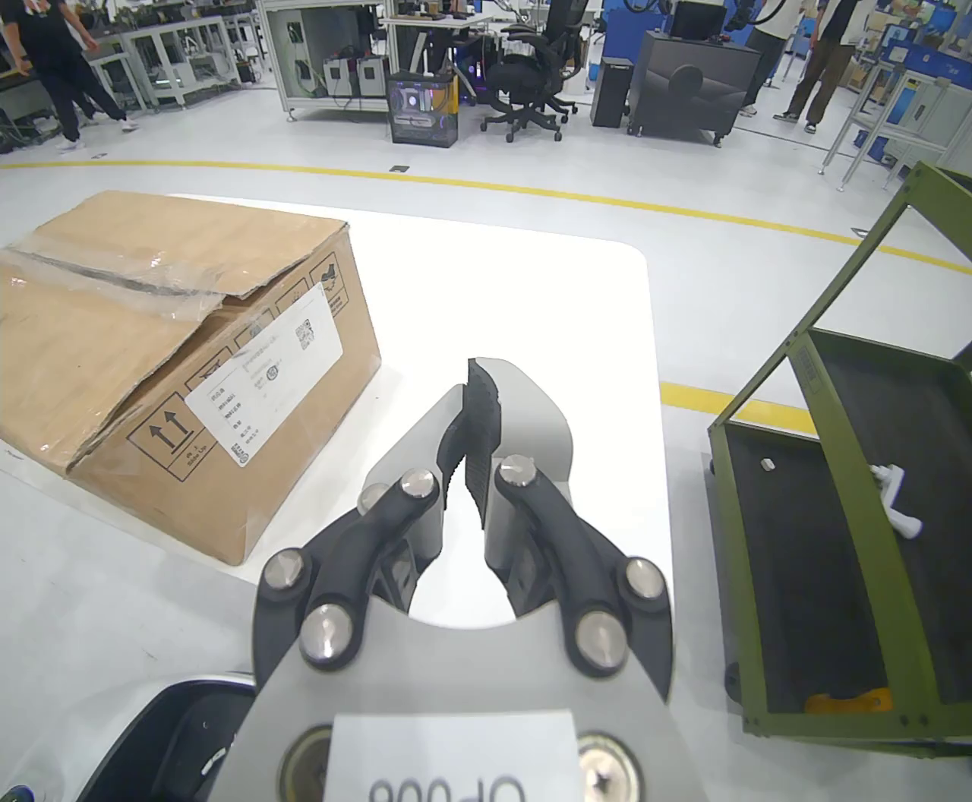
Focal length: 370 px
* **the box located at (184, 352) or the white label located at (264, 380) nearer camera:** box
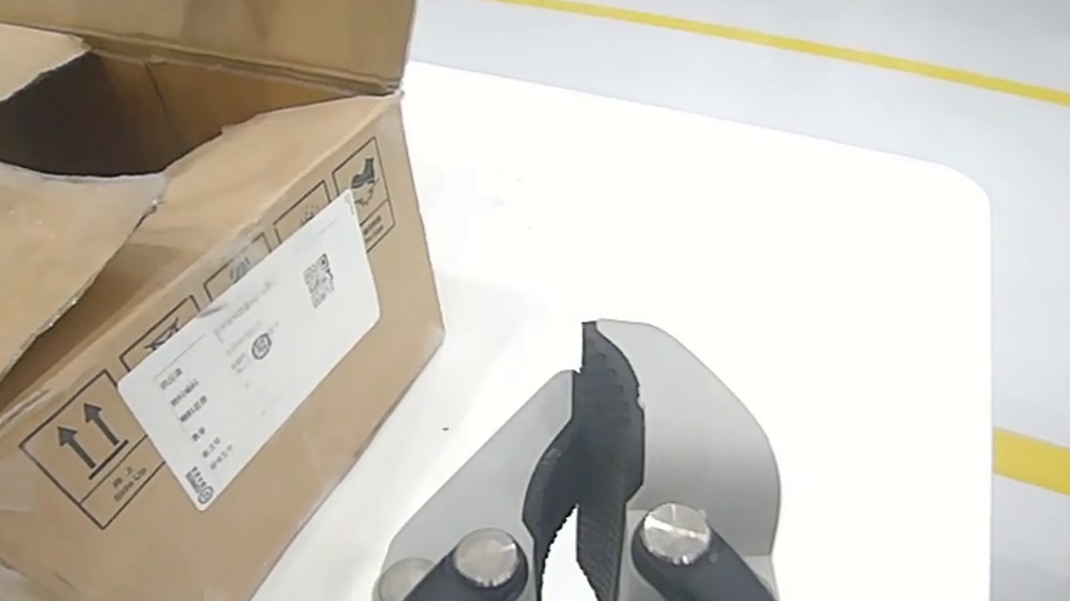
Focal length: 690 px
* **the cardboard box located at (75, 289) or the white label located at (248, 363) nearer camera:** cardboard box
